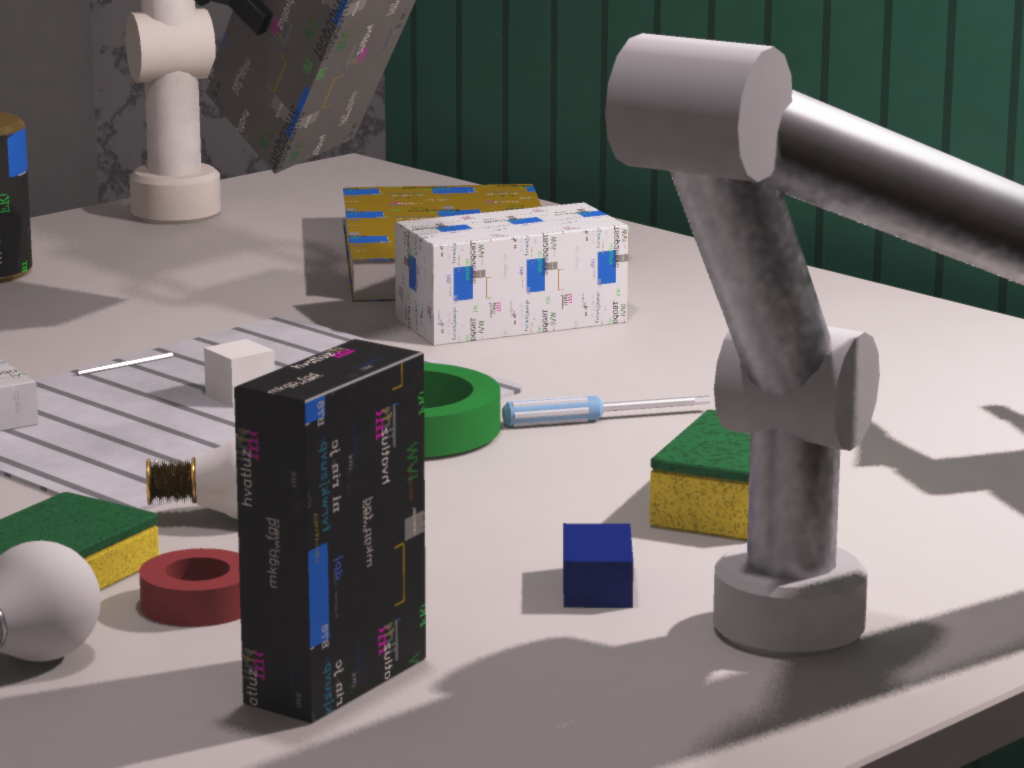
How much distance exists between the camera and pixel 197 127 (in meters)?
2.12

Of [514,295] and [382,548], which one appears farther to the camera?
[514,295]

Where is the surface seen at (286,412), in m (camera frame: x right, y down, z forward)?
(-0.098, 0.012, 1.212)

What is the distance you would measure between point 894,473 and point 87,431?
468 millimetres

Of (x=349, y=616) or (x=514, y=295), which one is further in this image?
(x=514, y=295)

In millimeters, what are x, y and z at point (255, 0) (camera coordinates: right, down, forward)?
(-157, -235, 1710)

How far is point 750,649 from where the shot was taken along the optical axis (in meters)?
1.33

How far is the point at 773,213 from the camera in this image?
3.967ft

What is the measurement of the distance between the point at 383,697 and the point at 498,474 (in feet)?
1.02

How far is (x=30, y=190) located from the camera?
5438 mm

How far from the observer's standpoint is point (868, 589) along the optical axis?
1.41 metres

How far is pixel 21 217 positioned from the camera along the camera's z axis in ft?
6.41

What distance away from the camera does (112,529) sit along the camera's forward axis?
1.41 meters

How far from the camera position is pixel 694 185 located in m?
1.19

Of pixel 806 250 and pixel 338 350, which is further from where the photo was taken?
pixel 806 250

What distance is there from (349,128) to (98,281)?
0.26 m

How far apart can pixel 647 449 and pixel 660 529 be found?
0.13 m
